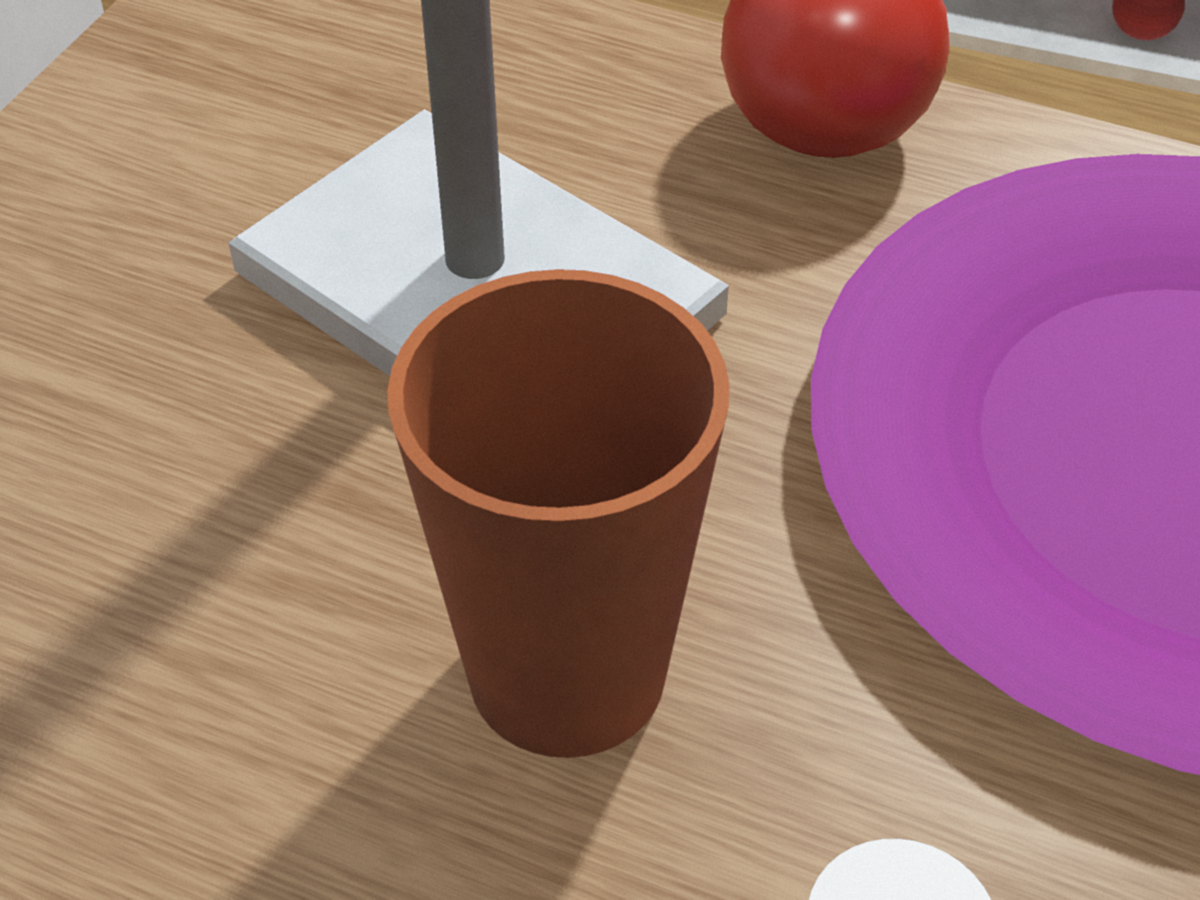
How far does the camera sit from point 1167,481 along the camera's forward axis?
0.452 meters

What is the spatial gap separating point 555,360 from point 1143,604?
0.159m

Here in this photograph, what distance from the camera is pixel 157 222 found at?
1.719 feet

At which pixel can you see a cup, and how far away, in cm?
(561, 435), 39.4 cm

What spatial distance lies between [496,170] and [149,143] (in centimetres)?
14.2

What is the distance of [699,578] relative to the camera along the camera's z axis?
1.435 feet

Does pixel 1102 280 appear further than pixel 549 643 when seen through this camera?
Yes

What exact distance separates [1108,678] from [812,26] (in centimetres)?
20.3

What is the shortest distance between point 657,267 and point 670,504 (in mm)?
168

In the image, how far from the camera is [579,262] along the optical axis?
49.0cm

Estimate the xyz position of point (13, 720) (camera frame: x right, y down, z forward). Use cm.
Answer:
(-13.7, 6.3, 41.1)

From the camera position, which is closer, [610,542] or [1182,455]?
[610,542]

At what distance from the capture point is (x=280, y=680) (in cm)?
41.8

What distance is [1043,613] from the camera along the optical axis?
41.8 cm

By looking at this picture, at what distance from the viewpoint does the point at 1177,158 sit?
0.518 metres

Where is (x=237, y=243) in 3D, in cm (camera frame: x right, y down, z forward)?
(-10.2, -5.8, 49.7)

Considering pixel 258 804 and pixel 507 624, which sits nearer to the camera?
pixel 507 624

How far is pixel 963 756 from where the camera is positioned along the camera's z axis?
1.326 feet
